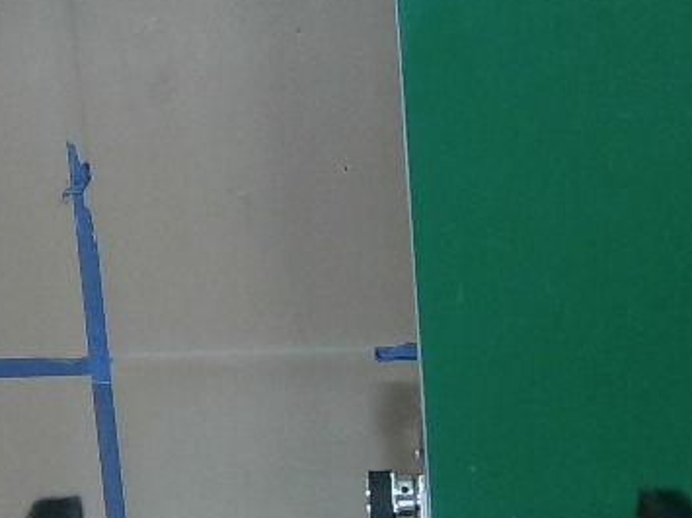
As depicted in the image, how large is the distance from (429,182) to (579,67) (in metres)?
0.07

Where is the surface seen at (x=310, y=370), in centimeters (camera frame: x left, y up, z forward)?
(1.7, -5.4, 44.4)

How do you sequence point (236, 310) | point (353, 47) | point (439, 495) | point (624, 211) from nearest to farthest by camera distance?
point (624, 211) < point (439, 495) < point (353, 47) < point (236, 310)

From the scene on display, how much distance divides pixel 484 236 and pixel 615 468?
0.350 ft

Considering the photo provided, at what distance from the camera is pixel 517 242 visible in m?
0.35

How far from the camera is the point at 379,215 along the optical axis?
42.5 centimetres

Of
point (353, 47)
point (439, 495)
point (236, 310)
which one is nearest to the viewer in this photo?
point (439, 495)

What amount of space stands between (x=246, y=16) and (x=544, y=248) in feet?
0.56

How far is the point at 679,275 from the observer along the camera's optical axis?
0.35 meters

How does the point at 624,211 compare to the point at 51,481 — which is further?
the point at 51,481

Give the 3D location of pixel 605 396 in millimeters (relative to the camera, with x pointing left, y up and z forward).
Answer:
(-101, -53, 363)

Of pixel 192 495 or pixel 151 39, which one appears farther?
pixel 192 495

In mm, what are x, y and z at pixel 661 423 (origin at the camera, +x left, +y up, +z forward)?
(-123, -64, 365)

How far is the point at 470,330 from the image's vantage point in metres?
0.36

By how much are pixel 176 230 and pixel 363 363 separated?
0.364ft

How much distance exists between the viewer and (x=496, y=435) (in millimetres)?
368

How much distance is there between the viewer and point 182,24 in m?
0.41

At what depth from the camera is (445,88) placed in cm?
33.8

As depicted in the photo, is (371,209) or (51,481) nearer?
(371,209)

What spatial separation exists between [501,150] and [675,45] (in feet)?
0.24

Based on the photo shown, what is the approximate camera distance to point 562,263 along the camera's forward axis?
1.155 feet

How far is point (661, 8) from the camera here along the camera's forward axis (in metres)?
0.33

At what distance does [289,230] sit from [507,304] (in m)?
0.12
